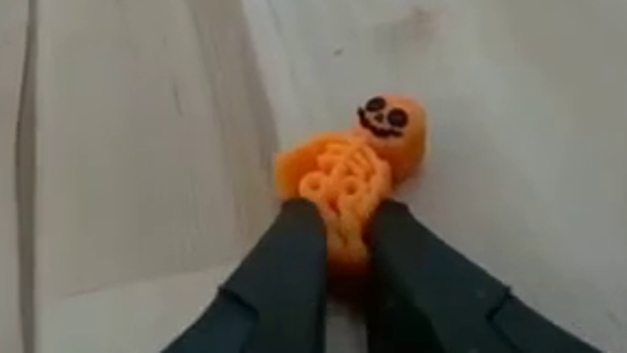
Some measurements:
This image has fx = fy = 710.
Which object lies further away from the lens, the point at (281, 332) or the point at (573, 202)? The point at (573, 202).
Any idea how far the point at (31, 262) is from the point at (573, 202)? 3.4 in.
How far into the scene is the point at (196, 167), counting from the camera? 4.7 in.
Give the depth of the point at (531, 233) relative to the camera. 4.4 in.
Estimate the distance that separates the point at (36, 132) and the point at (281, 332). 3.0 in.
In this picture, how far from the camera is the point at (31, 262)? 4.3 in.
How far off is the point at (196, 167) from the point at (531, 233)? 2.2 in.
